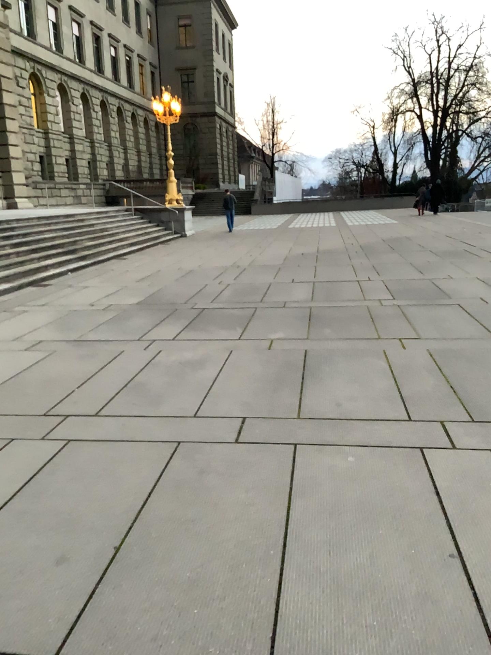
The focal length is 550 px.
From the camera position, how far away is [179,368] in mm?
4984

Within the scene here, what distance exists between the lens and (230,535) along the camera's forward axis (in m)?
2.51

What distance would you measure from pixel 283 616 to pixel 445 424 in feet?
6.45

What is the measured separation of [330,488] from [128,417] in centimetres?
168

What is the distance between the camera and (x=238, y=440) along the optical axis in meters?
3.49

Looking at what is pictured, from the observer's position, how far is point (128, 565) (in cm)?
233

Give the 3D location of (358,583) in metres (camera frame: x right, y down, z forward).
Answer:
(0.45, 1.04, 2.16)

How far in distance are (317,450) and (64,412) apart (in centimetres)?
195

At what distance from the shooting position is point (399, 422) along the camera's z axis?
3631mm

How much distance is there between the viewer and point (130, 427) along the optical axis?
12.3 feet

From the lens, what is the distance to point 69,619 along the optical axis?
6.74 feet

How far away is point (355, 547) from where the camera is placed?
238 cm

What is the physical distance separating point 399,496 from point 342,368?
82.0 inches

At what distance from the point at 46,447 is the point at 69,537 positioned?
107cm

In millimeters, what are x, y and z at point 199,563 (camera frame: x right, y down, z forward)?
(-191, 1032, 2324)

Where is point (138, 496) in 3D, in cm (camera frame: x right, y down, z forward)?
(-56, 93, 287)

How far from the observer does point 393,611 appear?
79.1 inches
